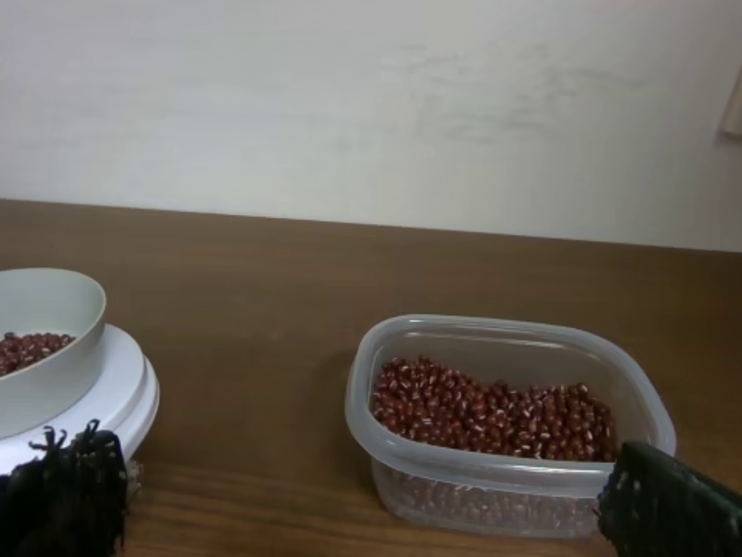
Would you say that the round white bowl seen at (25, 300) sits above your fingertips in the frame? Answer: Yes.
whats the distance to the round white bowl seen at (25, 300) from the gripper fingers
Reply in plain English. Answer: 322 millimetres in a straight line.
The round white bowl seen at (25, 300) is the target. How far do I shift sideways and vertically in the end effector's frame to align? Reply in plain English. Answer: It's 227 millimetres left and 77 millimetres down in the gripper's frame.
